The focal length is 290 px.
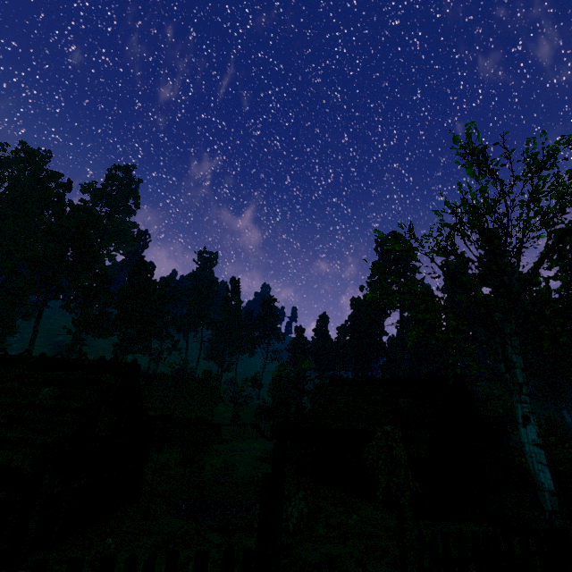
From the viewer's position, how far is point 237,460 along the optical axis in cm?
2756

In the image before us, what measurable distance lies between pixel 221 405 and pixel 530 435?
65070mm

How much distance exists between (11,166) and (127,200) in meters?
23.5

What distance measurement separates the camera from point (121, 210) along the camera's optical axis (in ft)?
253

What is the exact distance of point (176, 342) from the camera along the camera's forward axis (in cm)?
6988

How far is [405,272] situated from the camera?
79.4 metres

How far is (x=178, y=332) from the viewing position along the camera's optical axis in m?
77.8

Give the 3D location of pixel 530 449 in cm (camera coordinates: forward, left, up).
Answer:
(1075, -919, -613)

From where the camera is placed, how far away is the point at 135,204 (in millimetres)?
78125

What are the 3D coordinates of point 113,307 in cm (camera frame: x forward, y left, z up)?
(5825, 3504, -428)

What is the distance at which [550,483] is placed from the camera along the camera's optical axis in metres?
10.1

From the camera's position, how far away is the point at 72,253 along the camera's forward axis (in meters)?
54.8

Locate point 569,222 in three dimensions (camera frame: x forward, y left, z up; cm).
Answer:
(5891, -5845, 1316)

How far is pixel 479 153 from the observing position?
1207 cm
